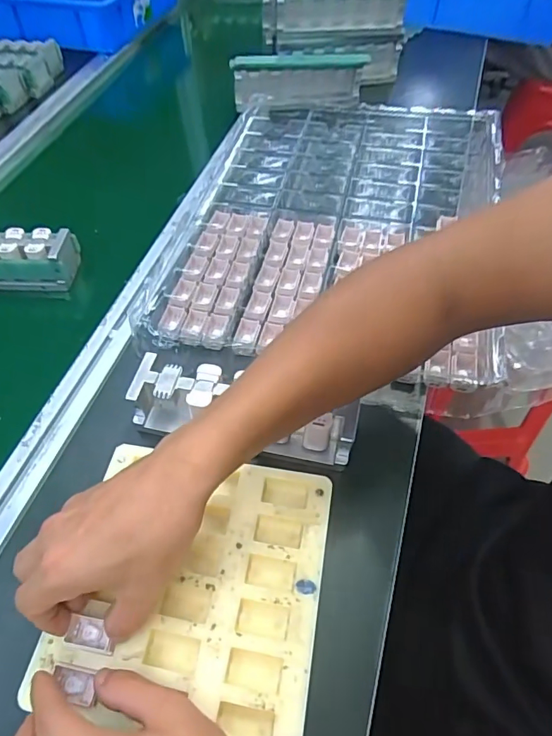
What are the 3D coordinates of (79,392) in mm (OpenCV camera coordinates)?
(-193, 27, 443)

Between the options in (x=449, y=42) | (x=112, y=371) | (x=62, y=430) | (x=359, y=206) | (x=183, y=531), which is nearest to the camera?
(x=183, y=531)

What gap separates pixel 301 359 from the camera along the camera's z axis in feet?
0.942

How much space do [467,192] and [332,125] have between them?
231 mm

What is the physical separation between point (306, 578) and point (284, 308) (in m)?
0.286

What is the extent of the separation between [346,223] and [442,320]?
314 millimetres

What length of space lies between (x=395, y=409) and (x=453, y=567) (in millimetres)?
149

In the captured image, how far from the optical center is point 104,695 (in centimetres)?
23.7

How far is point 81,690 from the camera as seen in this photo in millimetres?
258

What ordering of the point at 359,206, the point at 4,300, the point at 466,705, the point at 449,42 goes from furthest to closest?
the point at 449,42 → the point at 359,206 → the point at 4,300 → the point at 466,705

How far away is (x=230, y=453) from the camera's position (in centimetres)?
25.6

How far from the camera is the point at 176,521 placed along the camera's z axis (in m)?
0.241

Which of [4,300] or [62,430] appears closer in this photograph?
[62,430]

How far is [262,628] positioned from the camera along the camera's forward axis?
296mm

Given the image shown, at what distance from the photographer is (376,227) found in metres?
0.610

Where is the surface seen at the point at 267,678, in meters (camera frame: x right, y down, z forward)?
(-0.006, 0.201, 0.273)

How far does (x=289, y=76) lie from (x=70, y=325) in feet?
1.659

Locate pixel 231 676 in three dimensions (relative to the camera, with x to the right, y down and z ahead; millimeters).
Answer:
(-29, 200, 272)

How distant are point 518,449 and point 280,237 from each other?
0.833 m

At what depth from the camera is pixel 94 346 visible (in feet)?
1.598

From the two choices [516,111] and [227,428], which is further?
[516,111]

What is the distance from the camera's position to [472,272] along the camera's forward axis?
0.303 meters

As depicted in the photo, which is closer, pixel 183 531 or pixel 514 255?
pixel 183 531
